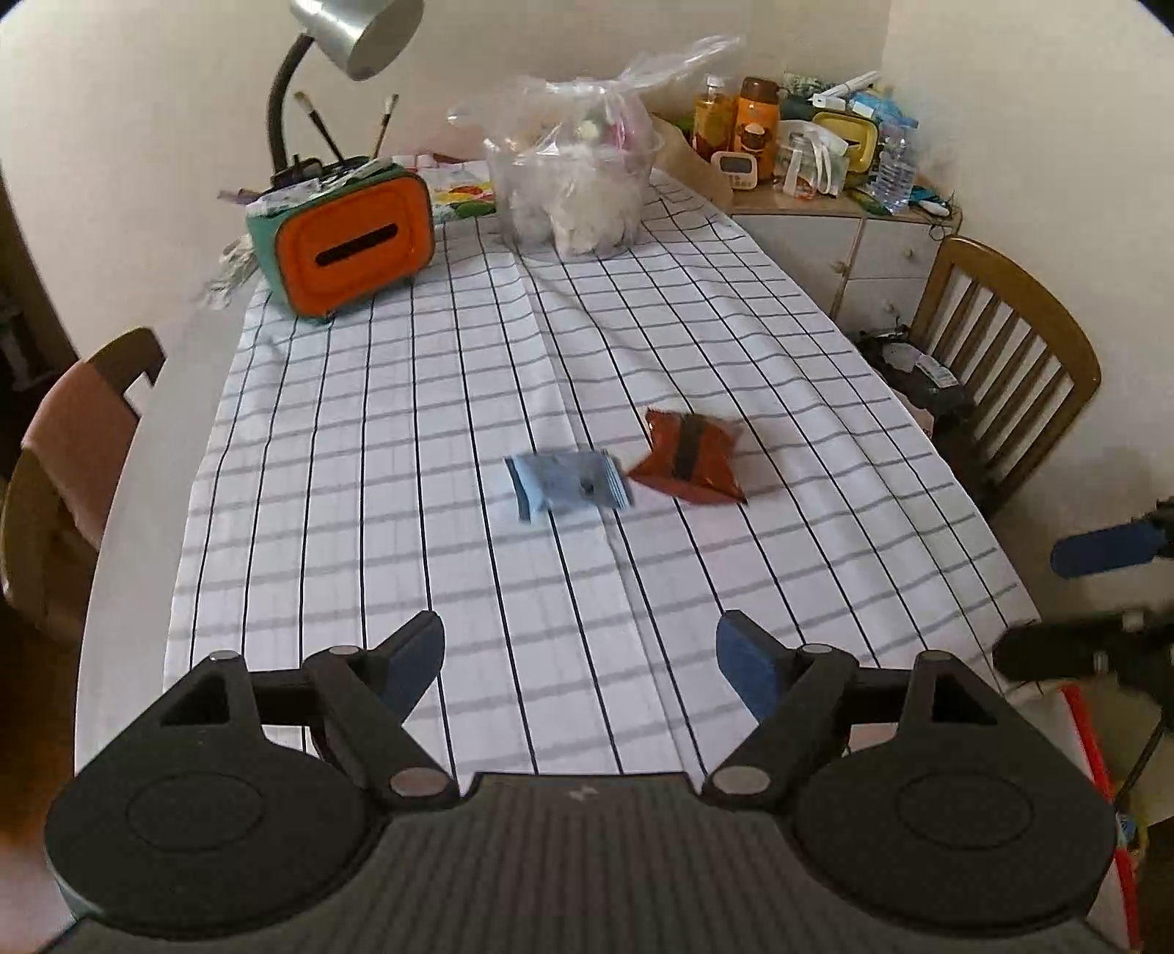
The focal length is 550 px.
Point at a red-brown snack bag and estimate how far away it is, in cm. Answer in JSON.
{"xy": [687, 465], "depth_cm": 36.9}
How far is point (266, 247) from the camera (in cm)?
46.3
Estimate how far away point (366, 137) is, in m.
0.750
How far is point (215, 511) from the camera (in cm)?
38.5
